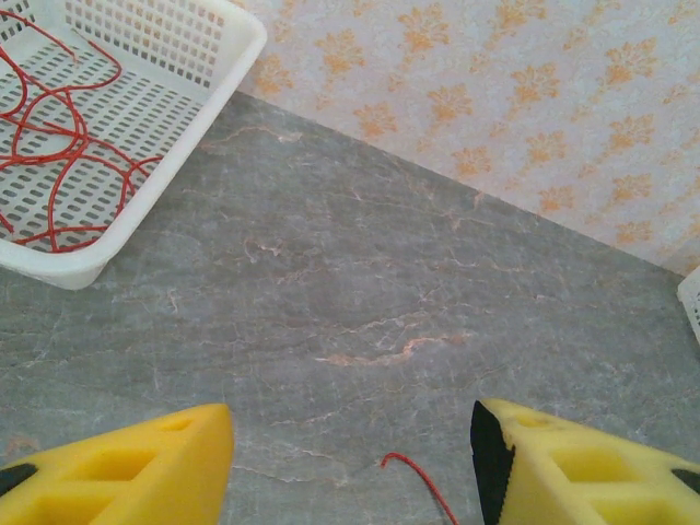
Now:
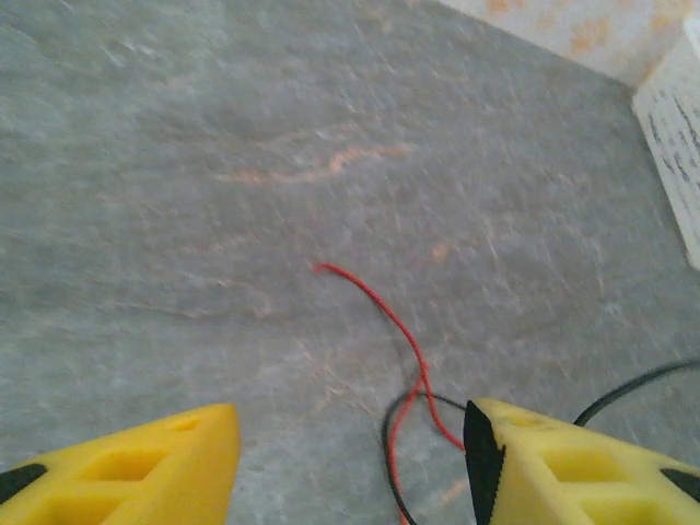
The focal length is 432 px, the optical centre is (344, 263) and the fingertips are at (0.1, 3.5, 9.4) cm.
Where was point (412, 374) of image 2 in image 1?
out of view
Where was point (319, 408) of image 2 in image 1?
out of view
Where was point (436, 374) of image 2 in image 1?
out of view
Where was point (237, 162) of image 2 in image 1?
[331, 346]
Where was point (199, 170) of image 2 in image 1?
[303, 352]
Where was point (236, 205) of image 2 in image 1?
[328, 383]
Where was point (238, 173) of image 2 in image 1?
[332, 355]
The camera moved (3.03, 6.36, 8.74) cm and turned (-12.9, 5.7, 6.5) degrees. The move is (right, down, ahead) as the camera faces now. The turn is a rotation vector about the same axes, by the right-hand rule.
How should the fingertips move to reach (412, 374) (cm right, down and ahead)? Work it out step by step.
Match in image 1: out of view, so can't triangulate
Estimated depth ≈ 30.8 cm
Right of the camera = (x − centre x) × depth ÷ focal length = (412 − 344) × 30.8 ÷ 432 = 4.8 cm
Down from the camera = (y − centre y) × depth ÷ focal length = (374 − 263) × 30.8 ÷ 432 = 7.9 cm
From the fingertips = (right, down, depth) − fingertips = (4.8, 7.9, 30.8) − (0.1, 3.5, 9.4) = (4.7, 4.4, 21.4) cm
If I closed now, would that point be between the fingertips? no
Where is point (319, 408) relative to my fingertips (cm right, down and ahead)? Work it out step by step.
Match in image 1: out of view, so can't triangulate
Estimated depth ≈ 27.2 cm
Right of the camera = (x − centre x) × depth ÷ focal length = (319 − 344) × 27.2 ÷ 432 = -1.6 cm
Down from the camera = (y − centre y) × depth ÷ focal length = (408 − 263) × 27.2 ÷ 432 = 9.1 cm
From the fingertips = (right, down, depth) − fingertips = (-1.6, 9.1, 27.2) − (0.1, 3.5, 9.4) = (-1.7, 5.6, 17.8) cm
If I closed now, would that point be between the fingertips? no
